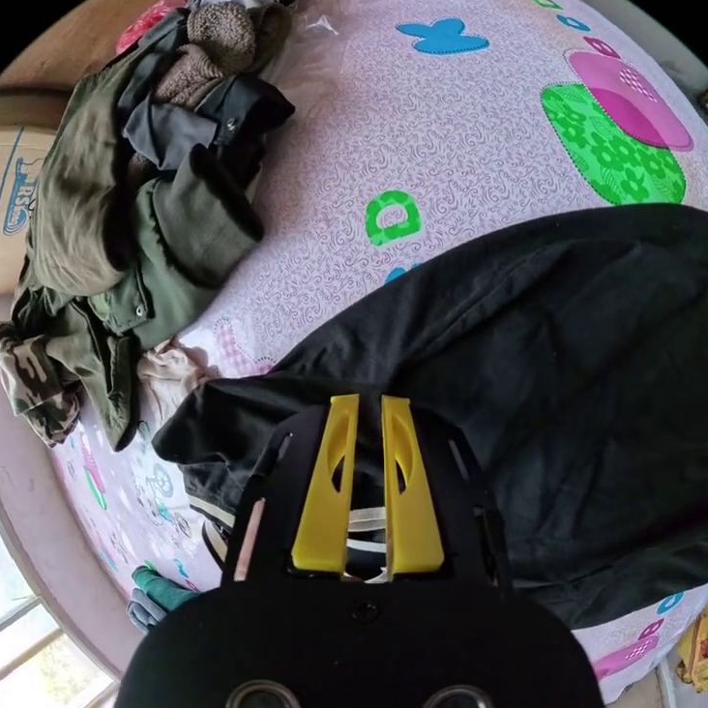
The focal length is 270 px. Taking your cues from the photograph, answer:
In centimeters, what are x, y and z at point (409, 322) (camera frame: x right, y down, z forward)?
(3.8, -2.2, 18.6)

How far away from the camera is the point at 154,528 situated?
0.38 meters

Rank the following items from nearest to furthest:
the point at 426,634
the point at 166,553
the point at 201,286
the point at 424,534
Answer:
the point at 426,634
the point at 424,534
the point at 201,286
the point at 166,553

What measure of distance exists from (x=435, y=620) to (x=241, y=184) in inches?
11.59

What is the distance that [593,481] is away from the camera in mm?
141

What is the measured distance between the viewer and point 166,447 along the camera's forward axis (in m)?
0.19

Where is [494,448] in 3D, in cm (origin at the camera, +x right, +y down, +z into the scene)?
(9.9, 6.3, 16.7)

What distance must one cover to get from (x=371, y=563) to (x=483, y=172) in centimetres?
33.2

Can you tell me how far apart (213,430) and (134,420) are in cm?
24.1

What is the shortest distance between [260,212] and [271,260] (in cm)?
5.2

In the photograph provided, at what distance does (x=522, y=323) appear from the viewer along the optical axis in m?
0.16

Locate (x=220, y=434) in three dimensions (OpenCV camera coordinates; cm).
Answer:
(-12.0, 6.8, 21.7)

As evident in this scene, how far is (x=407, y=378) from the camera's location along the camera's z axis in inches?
7.53

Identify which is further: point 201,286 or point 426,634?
point 201,286

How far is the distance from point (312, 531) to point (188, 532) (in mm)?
445

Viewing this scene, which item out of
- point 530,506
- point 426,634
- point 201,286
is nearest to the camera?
point 426,634

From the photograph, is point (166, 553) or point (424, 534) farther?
point (166, 553)

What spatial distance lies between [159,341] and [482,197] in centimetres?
35.5

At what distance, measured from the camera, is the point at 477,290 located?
0.17 meters

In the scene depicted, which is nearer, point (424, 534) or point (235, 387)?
point (424, 534)

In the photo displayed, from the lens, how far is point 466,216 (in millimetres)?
176

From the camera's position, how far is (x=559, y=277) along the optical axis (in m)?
0.15

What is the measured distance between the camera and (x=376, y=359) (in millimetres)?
196
